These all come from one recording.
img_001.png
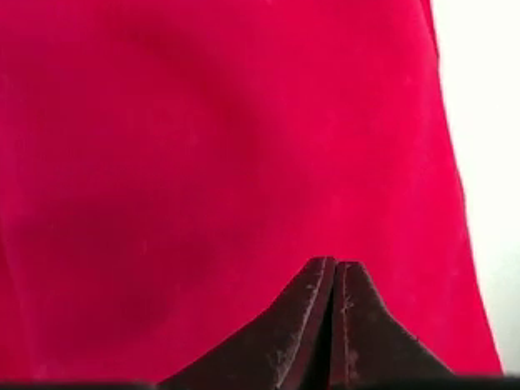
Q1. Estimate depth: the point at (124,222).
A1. Roughly 208 millimetres from the viewpoint.

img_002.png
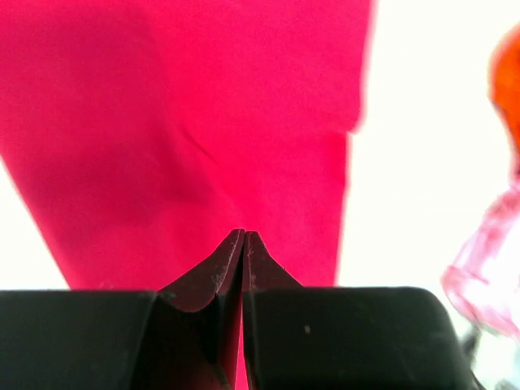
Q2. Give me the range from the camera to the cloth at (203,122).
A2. 197 millimetres or so.

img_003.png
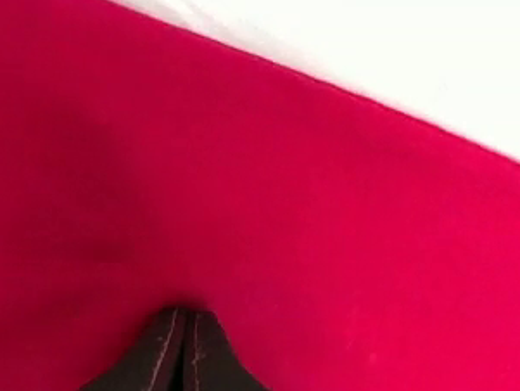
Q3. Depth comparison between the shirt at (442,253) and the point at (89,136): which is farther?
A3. The shirt at (442,253) is farther.

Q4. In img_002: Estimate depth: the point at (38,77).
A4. Maybe 152 millimetres.

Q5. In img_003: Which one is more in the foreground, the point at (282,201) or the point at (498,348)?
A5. It's the point at (282,201).

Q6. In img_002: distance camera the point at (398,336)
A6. I'd say 31 millimetres.

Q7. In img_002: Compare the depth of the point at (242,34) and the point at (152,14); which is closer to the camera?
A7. The point at (152,14).

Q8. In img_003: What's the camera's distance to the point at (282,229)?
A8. I'd estimate 153 millimetres.

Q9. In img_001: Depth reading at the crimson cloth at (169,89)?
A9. 209 millimetres or so.

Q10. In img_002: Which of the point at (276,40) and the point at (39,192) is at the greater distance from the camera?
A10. The point at (276,40) is further away.

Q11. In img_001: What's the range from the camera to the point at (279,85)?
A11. It's 221 millimetres away.

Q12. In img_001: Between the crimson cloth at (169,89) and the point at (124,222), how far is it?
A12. Best guess: 43 millimetres.

